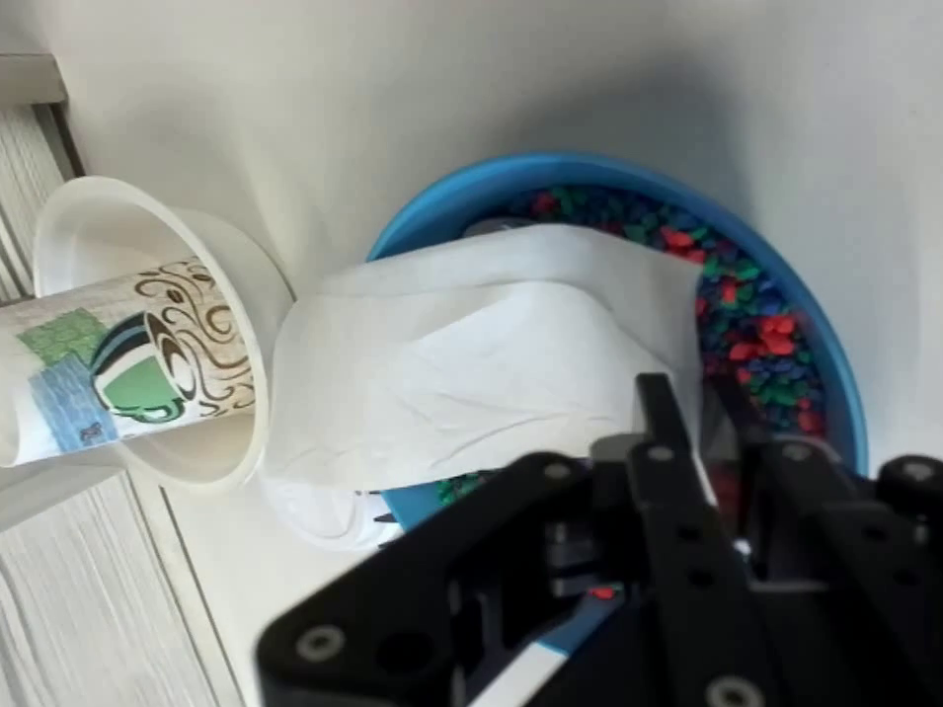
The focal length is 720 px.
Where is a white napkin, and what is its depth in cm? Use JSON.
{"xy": [463, 349], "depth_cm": 20.6}
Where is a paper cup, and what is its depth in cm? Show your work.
Pixel: (104, 363)
Opposite edges: (76, 289), (117, 439)
Apparent span = √((117 - 76)² + (439 - 289)²) = 156 px
Real span ≈ 6.3 cm
Depth = focal length × real span / apparent span = 720 × 6.3 / 156 = 29.1 cm
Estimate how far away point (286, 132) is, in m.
0.318
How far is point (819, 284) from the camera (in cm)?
23.4
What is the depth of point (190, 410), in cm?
32.1
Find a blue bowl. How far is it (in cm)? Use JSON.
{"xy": [472, 191], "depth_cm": 23.0}
